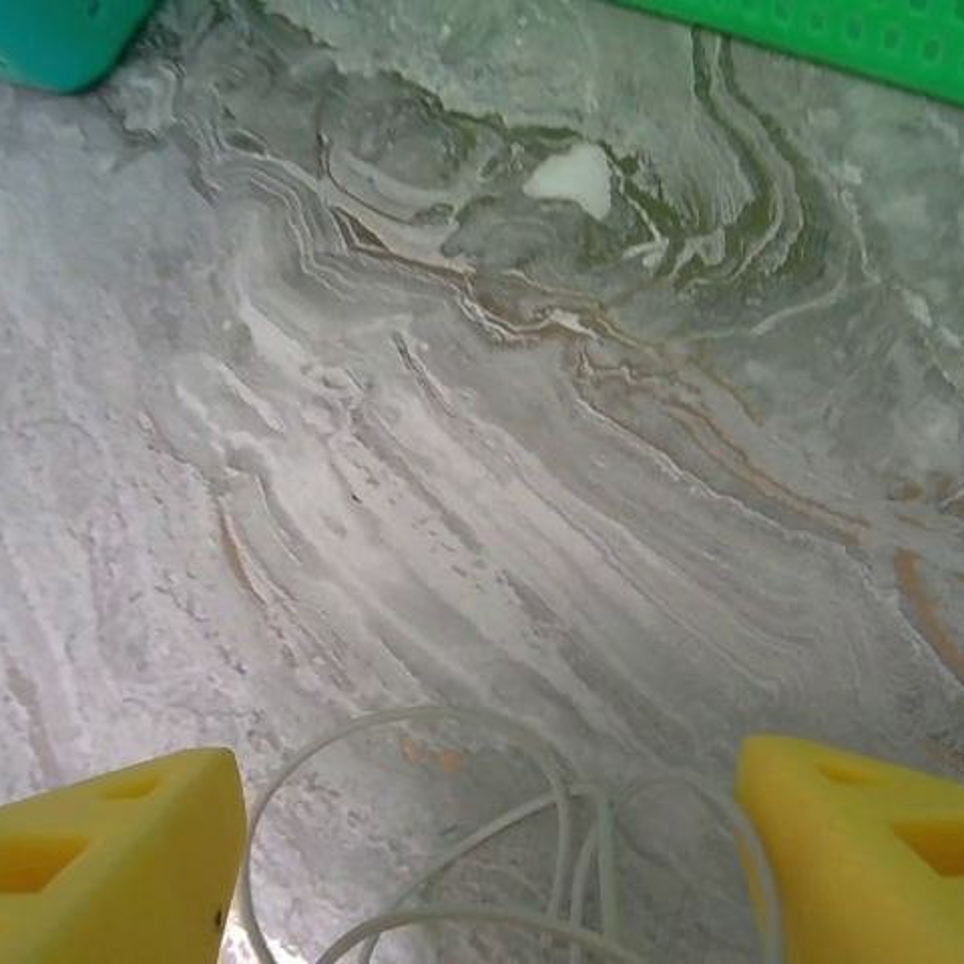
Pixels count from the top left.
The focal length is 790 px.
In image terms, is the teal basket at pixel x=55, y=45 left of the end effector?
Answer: yes
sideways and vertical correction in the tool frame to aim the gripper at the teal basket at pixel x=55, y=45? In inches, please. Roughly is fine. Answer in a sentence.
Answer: The in-plane displacement from the gripper axis to the teal basket at pixel x=55, y=45 amounts to 5 in left and 4 in up.
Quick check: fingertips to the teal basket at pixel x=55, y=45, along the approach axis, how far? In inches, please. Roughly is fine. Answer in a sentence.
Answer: Depth-wise, along the approach, the teal basket at pixel x=55, y=45 lies in front of the fingers by 7 in.
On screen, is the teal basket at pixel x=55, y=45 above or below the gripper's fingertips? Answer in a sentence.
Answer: The teal basket at pixel x=55, y=45 appears above the gripper's fingertips in the picture.
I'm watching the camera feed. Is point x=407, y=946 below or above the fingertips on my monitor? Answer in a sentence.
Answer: Point x=407, y=946 appears below the fingertips in the photo.
